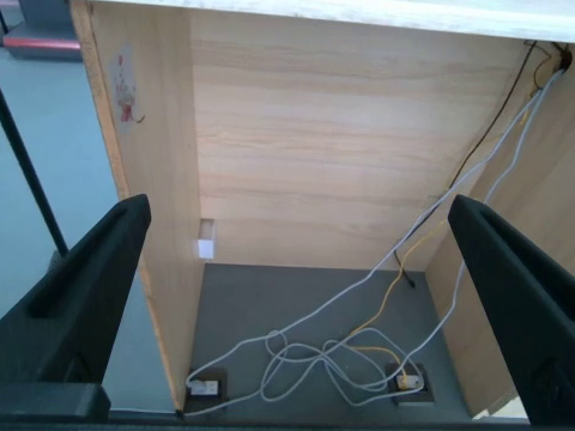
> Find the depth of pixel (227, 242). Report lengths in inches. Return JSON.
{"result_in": 49.0}
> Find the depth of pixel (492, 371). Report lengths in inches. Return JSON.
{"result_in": 40.3}
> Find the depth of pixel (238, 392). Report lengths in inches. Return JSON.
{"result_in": 41.6}
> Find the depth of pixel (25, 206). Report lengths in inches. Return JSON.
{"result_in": 55.4}
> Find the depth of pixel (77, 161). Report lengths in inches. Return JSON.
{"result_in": 64.9}
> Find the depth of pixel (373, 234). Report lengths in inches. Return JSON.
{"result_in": 49.5}
